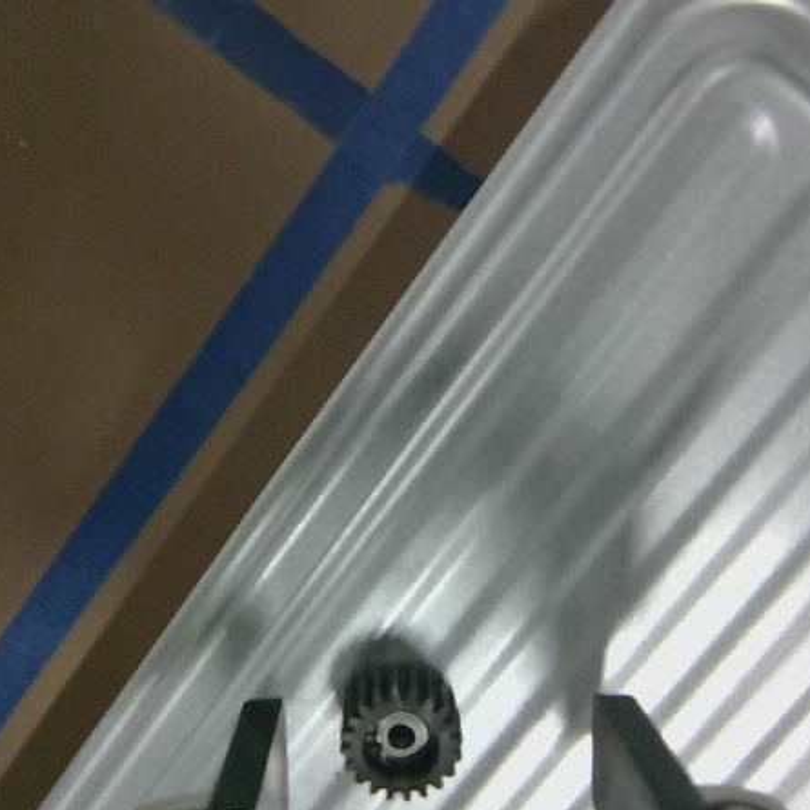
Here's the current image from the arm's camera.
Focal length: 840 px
Operator: When the ribbed metal tray seen at x=636, y=454 is moved to the small black bearing gear, is the motion up or down in the image?
Robot: Down.
Operator: Given that the small black bearing gear won't move, must the ribbed metal tray seen at x=636, y=454 go left or right to reach it?
Robot: Left.
Operator: In terms of width, is the small black bearing gear smaller than 0.04 metres?
Robot: Yep.
